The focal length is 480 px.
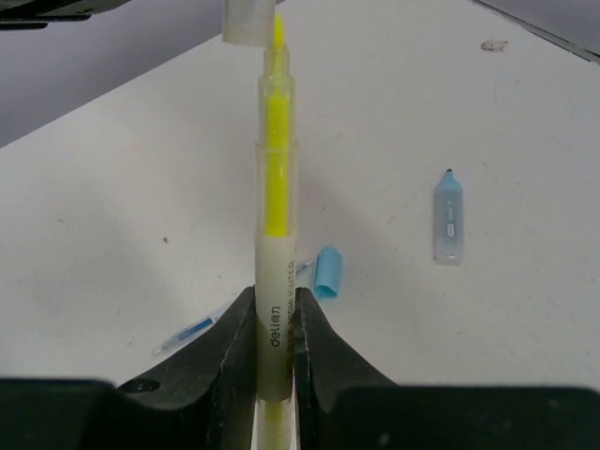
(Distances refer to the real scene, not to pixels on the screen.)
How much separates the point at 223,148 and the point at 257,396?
16.58 inches

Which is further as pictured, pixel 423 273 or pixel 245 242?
pixel 245 242

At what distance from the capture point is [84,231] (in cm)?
47.1

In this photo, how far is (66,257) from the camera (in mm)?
455

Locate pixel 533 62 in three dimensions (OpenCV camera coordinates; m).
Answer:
(0.266, -0.184, 0.549)

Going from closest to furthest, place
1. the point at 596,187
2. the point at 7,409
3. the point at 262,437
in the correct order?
1. the point at 7,409
2. the point at 262,437
3. the point at 596,187

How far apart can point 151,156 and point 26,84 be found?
0.204 m

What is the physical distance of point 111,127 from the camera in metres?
0.558

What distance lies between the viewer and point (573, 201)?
17.03 inches

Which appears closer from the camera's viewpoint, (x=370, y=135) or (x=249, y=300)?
(x=249, y=300)

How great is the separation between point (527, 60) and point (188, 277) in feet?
1.468

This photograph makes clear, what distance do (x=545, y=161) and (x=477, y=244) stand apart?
0.404 ft

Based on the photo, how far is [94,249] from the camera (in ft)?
1.498

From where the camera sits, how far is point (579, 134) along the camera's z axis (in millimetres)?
479

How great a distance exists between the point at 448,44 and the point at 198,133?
31.7 centimetres

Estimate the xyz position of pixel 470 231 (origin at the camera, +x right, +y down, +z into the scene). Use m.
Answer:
(0.151, 0.006, 0.426)

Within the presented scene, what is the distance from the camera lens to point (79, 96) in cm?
62.6

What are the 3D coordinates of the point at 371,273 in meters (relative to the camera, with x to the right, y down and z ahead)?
(0.061, 0.042, 0.411)

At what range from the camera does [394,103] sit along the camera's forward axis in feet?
1.745

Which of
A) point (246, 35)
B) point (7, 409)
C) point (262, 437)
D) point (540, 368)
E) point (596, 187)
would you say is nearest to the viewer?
point (7, 409)

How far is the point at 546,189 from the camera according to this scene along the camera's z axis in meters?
0.444

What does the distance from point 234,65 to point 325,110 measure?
14.5 centimetres

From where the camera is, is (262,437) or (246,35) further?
(262,437)
